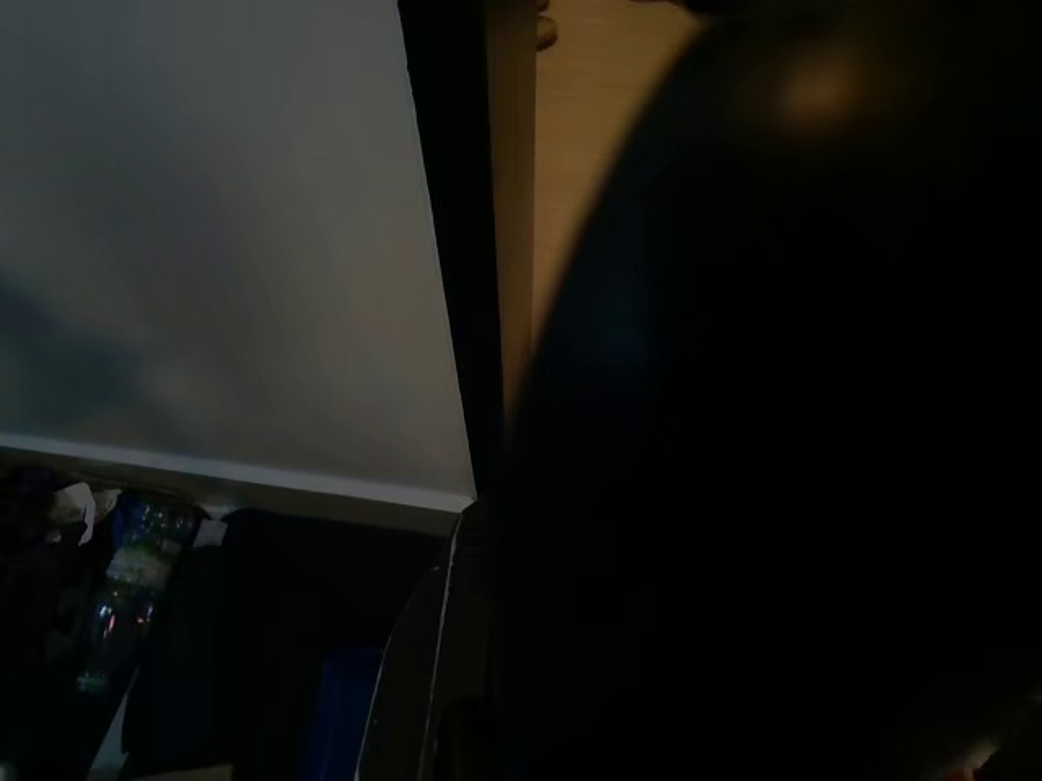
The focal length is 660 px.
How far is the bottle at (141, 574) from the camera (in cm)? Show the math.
Real span ≈ 16.0 cm
Endpoints: (116, 674), (159, 504)
Apparent span = √((159 − 116)² + (674 − 504)²) = 175 px
Depth = focal length × real span ÷ apparent span = 660 × 16.0 ÷ 175 = 60.3 cm
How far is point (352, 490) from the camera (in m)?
0.630
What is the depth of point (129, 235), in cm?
37.0
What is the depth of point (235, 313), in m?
0.420
